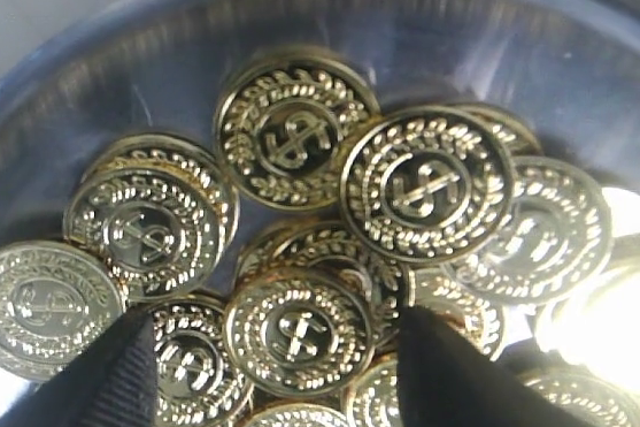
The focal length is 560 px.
### How far off is the plate near (32, 136) from the fingertips in each gripper direction?
The TCP reaches the plate near (32, 136) after a tool-frame translation of 51 millimeters to the left, 44 millimeters up and 15 millimeters forward.

